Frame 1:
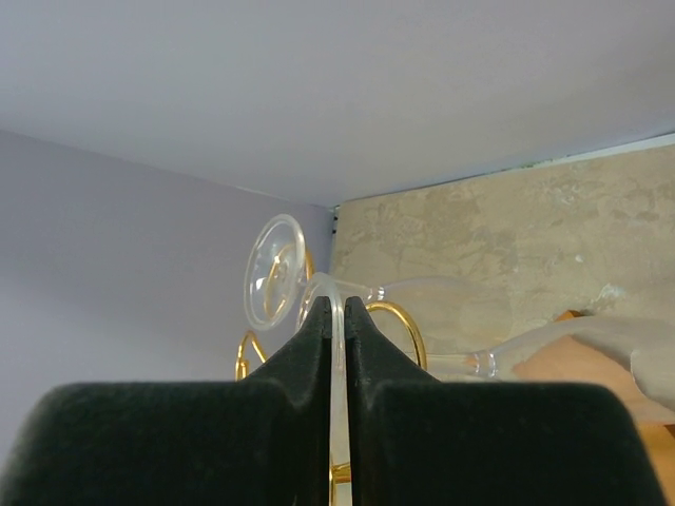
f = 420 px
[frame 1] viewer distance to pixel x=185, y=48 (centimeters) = 36
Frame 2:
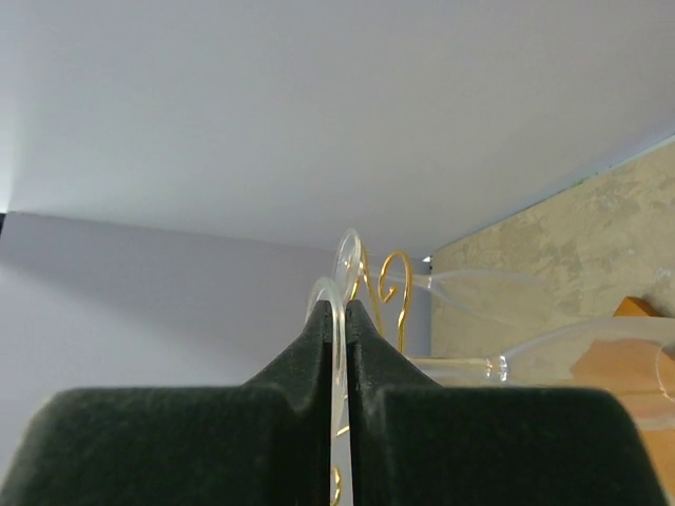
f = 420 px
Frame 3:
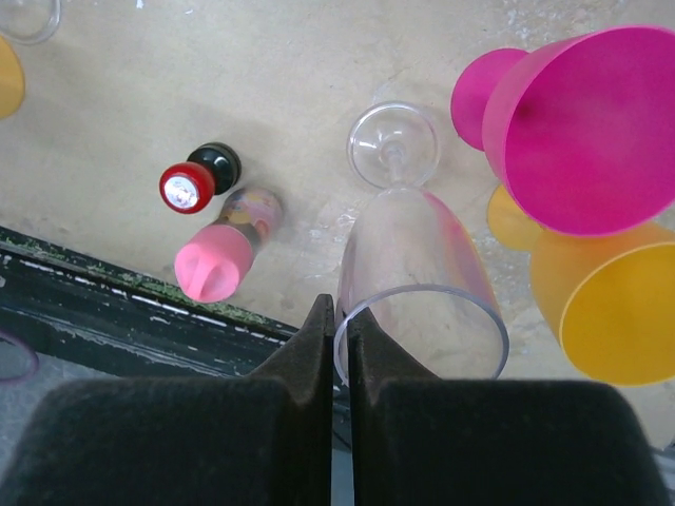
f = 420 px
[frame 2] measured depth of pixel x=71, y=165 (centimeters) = 64
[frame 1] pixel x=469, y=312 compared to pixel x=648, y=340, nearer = pixel x=648, y=340
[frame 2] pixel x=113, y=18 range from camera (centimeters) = 35
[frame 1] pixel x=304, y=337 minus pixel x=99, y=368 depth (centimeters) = -61
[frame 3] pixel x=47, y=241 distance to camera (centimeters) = 39
